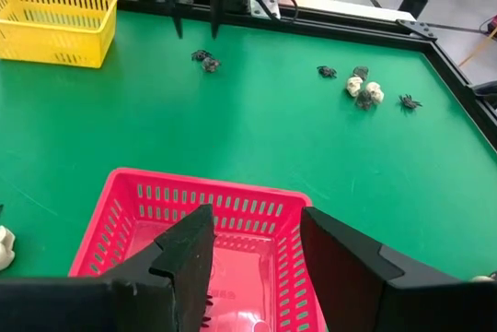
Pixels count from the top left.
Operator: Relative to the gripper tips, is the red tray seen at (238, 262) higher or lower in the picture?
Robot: In the picture, the red tray seen at (238, 262) appears lower than the gripper tips.
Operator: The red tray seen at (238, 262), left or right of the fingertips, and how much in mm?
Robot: For the red tray seen at (238, 262): 5 millimeters left.
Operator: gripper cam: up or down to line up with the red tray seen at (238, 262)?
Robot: The gripper should go down.
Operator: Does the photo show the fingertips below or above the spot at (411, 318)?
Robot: In the photo, the fingertips are above the spot at (411, 318).
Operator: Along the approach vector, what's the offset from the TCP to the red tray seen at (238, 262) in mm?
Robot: Roughly 109 millimeters ahead of the tips.
